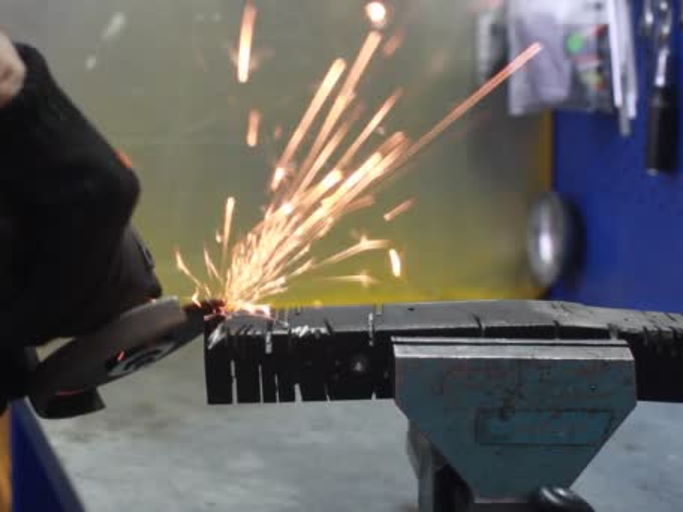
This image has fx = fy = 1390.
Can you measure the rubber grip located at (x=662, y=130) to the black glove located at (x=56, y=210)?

1.11 m

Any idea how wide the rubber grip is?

0.04 m

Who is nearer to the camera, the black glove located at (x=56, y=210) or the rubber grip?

the black glove

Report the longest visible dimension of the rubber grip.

0.11 m

